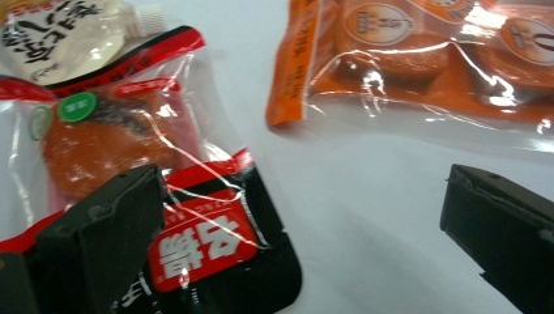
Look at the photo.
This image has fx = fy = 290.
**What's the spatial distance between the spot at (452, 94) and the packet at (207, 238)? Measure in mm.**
About 150 mm.

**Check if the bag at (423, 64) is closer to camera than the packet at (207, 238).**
No.

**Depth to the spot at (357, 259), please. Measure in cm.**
About 12.9 cm.

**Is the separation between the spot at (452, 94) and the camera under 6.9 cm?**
No.

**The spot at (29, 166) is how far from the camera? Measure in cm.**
About 15.3 cm.

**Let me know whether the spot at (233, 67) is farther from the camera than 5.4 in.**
Yes.

